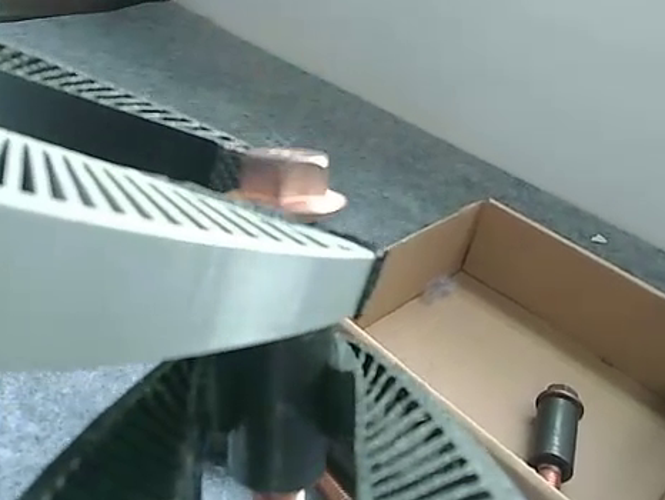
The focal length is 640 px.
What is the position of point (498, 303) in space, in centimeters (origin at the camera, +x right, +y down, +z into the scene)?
(9.6, 3.1, 37.5)

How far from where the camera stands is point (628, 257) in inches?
17.56

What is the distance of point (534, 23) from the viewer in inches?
18.38

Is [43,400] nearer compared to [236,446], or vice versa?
[236,446]

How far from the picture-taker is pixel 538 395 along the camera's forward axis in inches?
12.64

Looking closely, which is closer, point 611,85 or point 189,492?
point 189,492

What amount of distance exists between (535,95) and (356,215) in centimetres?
17.0

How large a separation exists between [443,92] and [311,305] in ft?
1.573

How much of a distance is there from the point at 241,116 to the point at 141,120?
17.44 inches

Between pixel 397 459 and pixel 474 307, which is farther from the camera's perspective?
pixel 474 307

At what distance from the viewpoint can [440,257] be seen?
1.193 feet

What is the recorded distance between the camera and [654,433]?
0.313 m

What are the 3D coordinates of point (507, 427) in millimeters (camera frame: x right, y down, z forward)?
(80, 81, 300)

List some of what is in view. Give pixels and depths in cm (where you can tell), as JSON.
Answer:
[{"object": "sleeve", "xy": [274, 430], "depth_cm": 11.1}, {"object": "bolt", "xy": [284, 180]}]

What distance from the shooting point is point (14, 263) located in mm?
61

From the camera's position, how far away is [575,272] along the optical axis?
34.5 centimetres

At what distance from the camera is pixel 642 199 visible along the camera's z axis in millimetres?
458

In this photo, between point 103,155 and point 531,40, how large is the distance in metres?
0.421
